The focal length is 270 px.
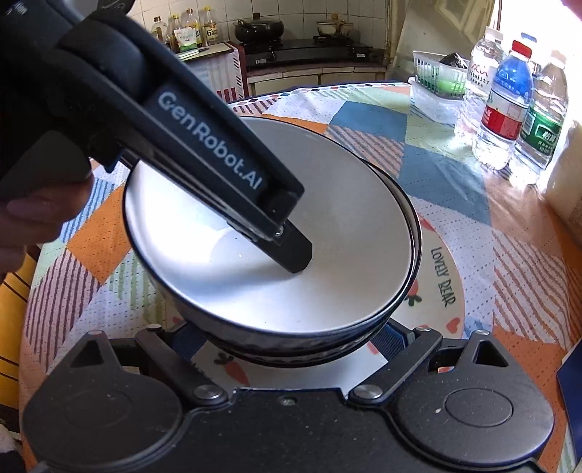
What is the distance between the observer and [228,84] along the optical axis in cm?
103.4

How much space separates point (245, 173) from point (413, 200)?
0.26 meters

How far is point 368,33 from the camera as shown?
1.12m

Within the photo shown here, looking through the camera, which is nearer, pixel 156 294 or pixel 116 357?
pixel 116 357

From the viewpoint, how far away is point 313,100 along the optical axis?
0.47 m

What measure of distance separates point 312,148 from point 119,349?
4.97 inches

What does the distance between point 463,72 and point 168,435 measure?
0.53 m

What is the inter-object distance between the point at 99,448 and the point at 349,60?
61.24 inches

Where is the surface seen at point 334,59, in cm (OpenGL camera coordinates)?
(24.5, 99.1, -111.4)

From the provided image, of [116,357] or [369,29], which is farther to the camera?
[369,29]

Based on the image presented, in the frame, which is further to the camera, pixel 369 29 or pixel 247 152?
pixel 369 29

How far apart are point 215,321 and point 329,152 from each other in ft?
0.33

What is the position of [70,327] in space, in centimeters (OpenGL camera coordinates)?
(-22.8, -7.8, -20.9)

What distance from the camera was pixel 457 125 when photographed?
36.7cm

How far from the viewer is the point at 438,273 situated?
172 millimetres

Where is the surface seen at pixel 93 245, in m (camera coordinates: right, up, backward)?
(-0.243, 0.010, -0.278)

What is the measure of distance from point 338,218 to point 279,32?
146.1cm

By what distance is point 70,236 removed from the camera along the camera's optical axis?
0.29 meters

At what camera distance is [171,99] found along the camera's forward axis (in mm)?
53

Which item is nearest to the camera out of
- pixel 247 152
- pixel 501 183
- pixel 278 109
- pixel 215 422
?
pixel 215 422

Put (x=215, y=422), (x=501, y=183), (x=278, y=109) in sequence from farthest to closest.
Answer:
(x=278, y=109), (x=501, y=183), (x=215, y=422)

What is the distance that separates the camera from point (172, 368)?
6.6 cm

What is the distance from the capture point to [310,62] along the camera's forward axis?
3.650ft
